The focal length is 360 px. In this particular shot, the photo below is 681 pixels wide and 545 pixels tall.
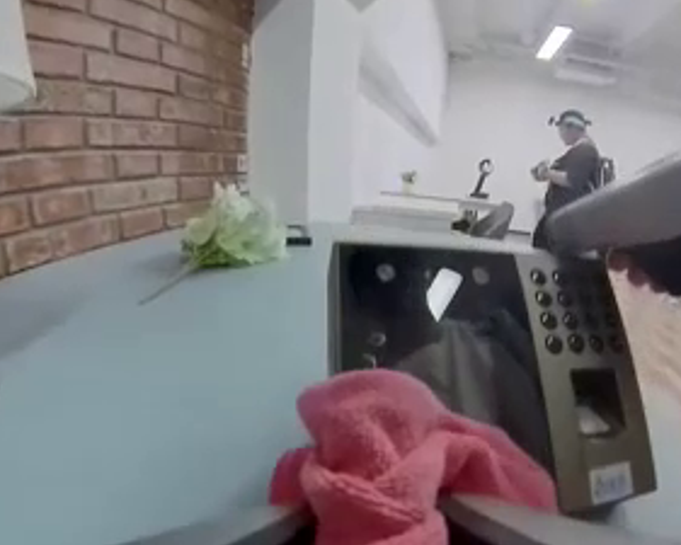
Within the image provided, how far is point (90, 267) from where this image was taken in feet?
1.597

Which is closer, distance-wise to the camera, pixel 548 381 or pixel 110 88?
pixel 548 381

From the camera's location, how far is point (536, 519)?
71 millimetres

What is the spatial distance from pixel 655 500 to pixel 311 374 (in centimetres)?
23.0

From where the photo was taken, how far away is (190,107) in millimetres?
796

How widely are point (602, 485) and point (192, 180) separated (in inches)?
36.06

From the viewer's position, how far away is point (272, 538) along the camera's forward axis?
0.075 m

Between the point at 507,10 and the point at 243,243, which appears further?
the point at 507,10

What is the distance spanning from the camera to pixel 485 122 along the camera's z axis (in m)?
4.536

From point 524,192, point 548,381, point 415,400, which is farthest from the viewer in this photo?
point 524,192

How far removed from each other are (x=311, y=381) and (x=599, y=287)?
189 millimetres

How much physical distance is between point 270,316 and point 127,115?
559 mm

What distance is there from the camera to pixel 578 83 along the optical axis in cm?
409.4

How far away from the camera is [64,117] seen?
505mm

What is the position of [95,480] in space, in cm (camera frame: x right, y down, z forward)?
(-12.3, 9.9, 14.3)

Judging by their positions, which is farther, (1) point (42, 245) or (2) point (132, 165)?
(2) point (132, 165)

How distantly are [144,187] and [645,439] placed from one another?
0.829 metres

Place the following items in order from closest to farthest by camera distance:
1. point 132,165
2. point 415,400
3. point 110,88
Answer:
point 415,400, point 110,88, point 132,165

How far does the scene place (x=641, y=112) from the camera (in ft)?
12.820

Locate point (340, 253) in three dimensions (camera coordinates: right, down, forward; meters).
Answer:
(0.000, -0.009, 0.161)

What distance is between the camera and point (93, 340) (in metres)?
0.278

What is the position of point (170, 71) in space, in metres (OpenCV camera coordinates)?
(-0.362, -0.440, 0.716)

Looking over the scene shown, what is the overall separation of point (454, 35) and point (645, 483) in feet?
17.718
